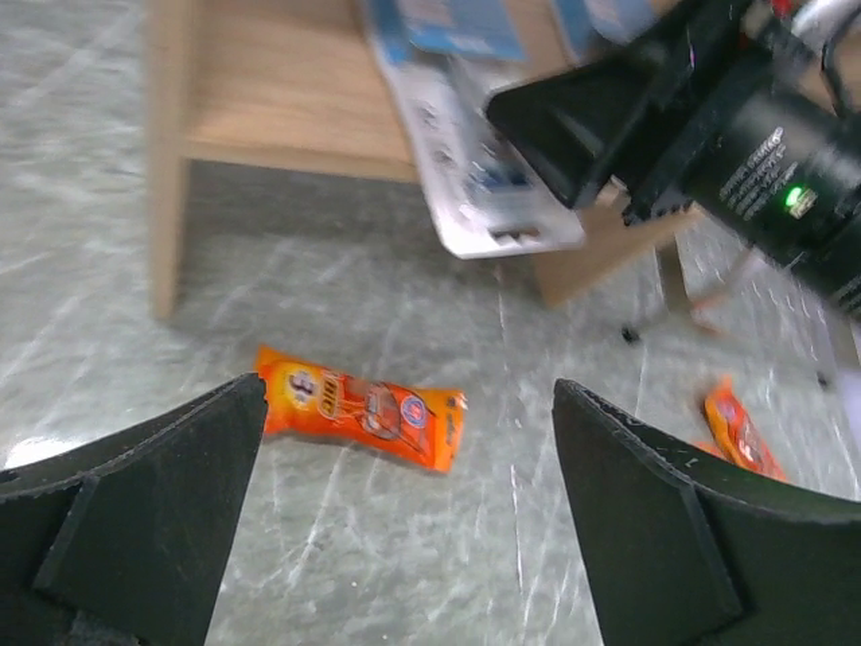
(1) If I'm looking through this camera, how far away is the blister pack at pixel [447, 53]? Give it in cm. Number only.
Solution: 30.8
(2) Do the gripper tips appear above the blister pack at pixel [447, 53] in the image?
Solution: no
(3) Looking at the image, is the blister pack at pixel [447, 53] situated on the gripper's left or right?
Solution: right
